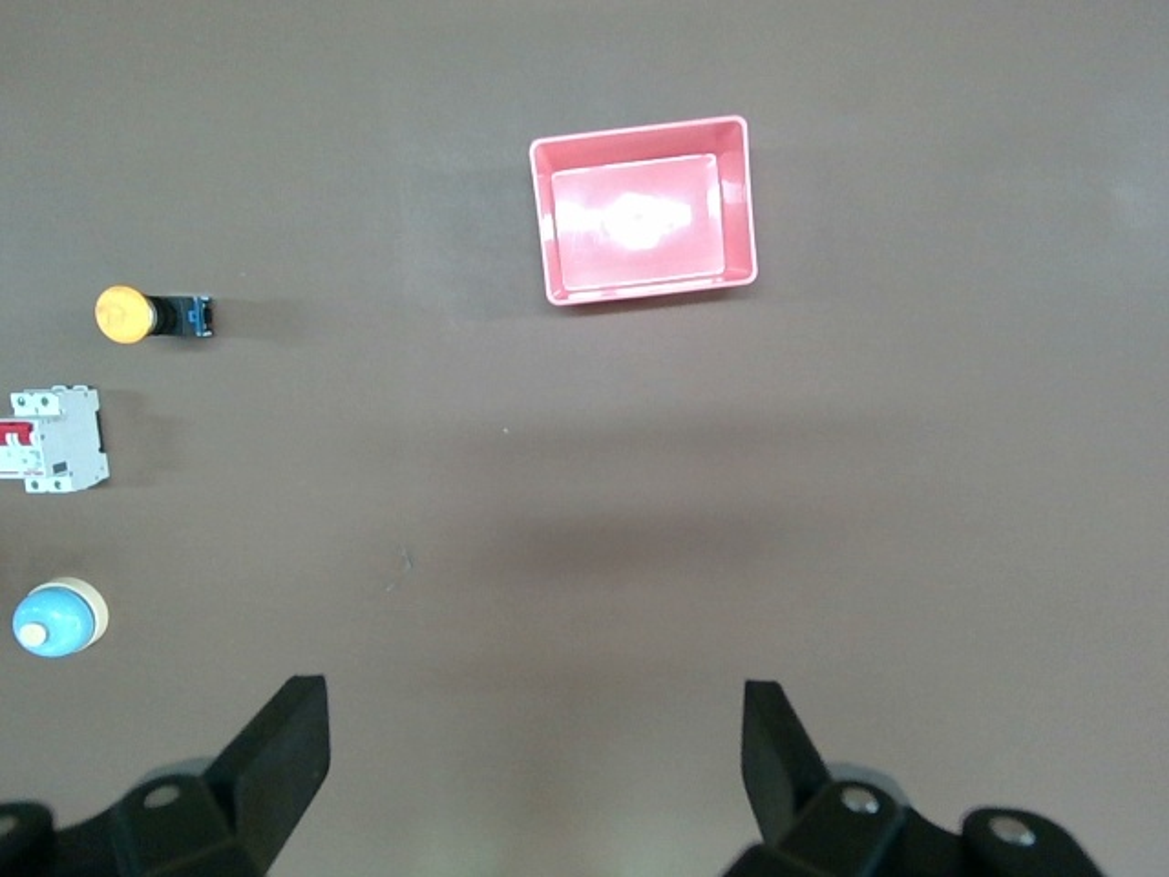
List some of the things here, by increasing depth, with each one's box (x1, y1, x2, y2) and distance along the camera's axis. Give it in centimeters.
- white circuit breaker: [0, 386, 110, 493]; 51.8 cm
- pink plastic tray: [530, 117, 758, 305]; 53.8 cm
- blue and white bottle: [13, 577, 108, 658]; 55.6 cm

